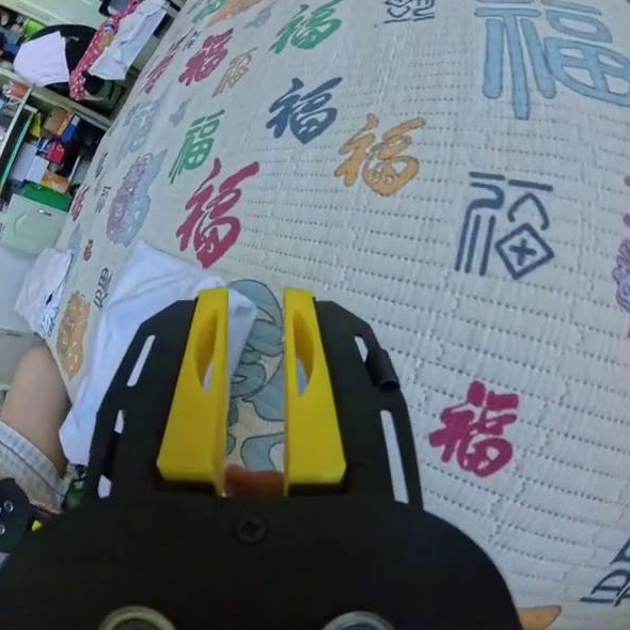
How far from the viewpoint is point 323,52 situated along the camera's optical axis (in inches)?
7.34

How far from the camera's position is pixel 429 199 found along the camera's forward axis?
13.7 centimetres

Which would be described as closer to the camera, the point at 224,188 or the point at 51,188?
the point at 224,188

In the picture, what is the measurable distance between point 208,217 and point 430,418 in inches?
8.13

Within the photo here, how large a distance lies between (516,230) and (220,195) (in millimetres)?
201

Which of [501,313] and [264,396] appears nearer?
[501,313]

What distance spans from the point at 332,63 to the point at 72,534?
0.920 feet

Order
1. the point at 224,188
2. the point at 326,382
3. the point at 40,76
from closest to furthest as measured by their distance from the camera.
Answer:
1. the point at 326,382
2. the point at 224,188
3. the point at 40,76

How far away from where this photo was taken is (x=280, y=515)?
49mm

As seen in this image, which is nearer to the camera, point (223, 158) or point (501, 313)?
point (501, 313)

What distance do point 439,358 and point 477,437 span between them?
0.04 m

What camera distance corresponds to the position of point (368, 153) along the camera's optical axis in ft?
0.51

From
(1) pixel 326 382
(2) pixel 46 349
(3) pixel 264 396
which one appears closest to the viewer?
(1) pixel 326 382

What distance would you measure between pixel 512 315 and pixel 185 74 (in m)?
0.48

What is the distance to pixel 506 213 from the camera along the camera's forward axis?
11.8 cm

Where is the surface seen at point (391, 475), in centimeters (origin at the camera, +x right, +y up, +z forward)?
(1.9, -3.7, 6.4)

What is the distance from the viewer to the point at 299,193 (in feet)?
0.58

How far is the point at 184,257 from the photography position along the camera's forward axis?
229mm

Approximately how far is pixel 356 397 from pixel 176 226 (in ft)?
0.78

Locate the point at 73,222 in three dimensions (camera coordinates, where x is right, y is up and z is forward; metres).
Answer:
(-0.513, 0.199, 0.483)

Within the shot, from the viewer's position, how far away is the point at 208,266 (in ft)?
0.69

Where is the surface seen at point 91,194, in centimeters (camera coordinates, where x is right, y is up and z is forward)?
(-42.8, 23.6, 44.4)

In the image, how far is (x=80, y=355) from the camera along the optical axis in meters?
0.34
